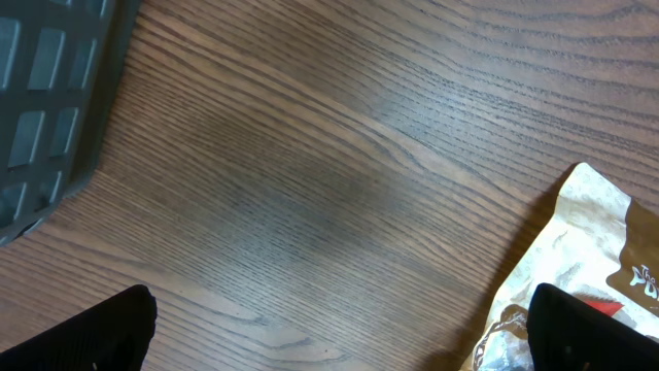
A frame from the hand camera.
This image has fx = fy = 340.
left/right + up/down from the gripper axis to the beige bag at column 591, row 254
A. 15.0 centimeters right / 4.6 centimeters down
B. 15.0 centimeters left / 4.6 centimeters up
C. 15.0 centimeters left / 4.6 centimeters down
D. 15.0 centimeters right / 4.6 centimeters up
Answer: A. 15.0 centimeters right / 4.6 centimeters down
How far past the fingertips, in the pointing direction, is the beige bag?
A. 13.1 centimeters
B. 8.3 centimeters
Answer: B. 8.3 centimeters
